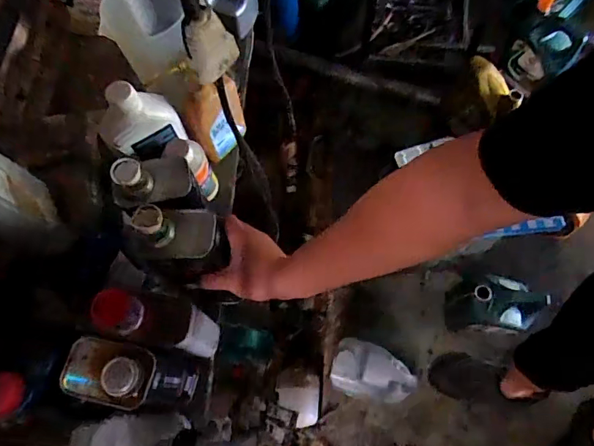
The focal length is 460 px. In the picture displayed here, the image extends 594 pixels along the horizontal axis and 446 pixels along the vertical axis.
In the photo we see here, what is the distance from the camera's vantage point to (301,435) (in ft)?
3.889

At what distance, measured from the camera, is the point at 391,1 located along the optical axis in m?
1.631

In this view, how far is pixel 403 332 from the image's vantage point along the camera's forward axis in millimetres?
1312

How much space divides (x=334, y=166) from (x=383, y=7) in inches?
24.25

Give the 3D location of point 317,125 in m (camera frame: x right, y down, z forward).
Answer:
(0.069, -0.323, 1.508)

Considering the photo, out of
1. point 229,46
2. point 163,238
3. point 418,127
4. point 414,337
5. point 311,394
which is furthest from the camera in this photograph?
point 418,127

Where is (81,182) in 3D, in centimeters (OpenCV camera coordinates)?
(-35.6, -6.6, 76.5)

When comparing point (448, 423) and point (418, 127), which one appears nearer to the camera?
point (448, 423)

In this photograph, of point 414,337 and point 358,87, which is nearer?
point 414,337

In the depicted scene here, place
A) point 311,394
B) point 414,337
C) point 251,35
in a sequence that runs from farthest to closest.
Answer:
point 414,337
point 311,394
point 251,35

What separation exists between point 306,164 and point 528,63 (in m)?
0.748

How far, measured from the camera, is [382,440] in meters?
1.181

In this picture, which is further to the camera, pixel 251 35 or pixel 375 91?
pixel 375 91

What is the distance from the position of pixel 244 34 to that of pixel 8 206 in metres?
0.574

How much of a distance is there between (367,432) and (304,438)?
0.547ft

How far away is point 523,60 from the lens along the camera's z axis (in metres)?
1.364

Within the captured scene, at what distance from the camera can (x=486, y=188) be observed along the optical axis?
36.1cm

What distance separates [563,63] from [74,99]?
1.354 meters

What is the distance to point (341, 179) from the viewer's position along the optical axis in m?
1.546

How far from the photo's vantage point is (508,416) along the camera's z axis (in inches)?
46.12

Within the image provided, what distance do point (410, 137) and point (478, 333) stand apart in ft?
2.150

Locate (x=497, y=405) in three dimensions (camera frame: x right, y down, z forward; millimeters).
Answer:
(527, 479, 1184)

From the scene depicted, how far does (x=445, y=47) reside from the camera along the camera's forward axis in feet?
4.900
